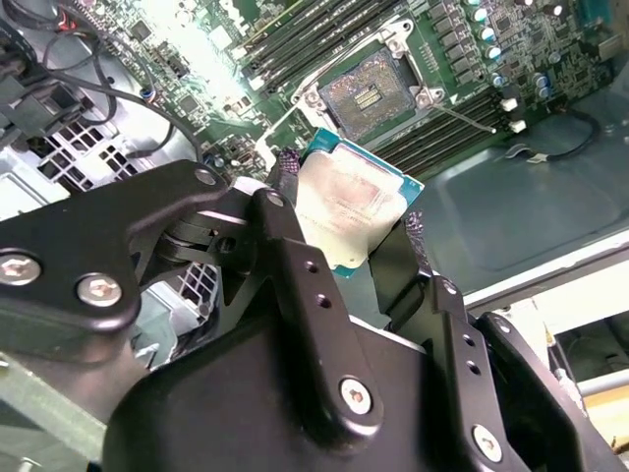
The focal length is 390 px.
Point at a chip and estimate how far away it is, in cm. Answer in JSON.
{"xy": [370, 95], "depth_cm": 29.9}
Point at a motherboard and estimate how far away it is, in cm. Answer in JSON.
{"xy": [427, 83], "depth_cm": 29.4}
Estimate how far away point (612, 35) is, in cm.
25.3
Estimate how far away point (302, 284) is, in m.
0.079
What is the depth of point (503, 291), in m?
0.215
